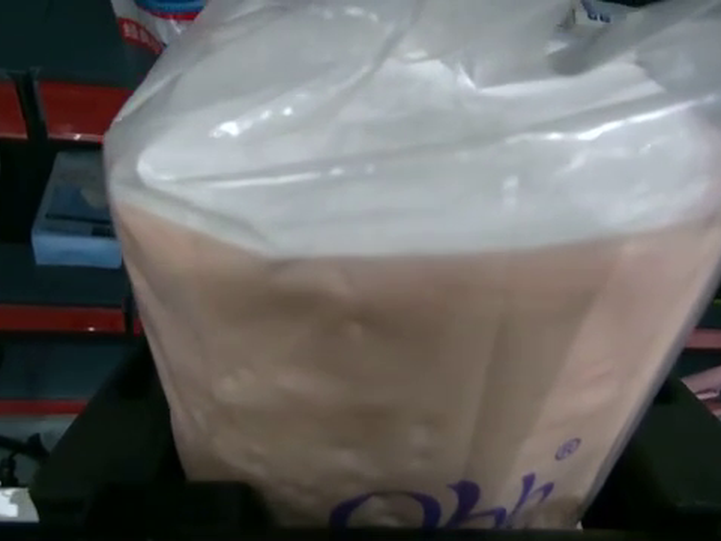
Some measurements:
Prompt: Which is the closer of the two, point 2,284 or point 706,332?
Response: point 2,284

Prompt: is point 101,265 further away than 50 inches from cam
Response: No.

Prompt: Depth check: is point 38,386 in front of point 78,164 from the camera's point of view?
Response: No.

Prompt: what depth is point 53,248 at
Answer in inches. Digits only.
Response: 26.1

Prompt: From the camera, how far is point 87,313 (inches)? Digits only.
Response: 26.7

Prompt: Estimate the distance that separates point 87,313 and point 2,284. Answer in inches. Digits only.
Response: 4.8

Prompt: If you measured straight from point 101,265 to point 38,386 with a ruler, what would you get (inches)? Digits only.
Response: 17.5

